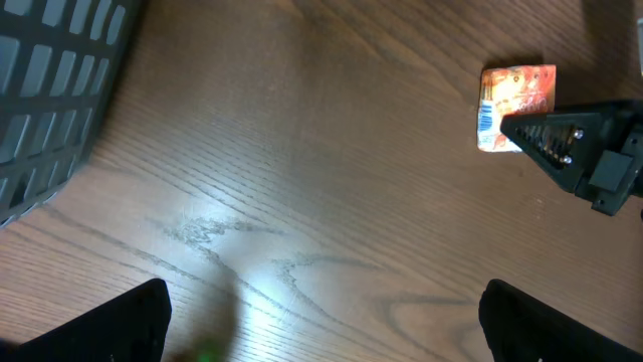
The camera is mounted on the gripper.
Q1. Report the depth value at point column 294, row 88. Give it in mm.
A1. 282 millimetres

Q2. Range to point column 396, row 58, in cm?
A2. 28.6 centimetres

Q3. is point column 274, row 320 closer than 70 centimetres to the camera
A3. yes

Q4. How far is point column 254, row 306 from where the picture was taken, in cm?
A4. 32.4 centimetres

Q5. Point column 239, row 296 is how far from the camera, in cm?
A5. 31.9 centimetres

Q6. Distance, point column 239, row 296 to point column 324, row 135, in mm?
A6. 177 millimetres

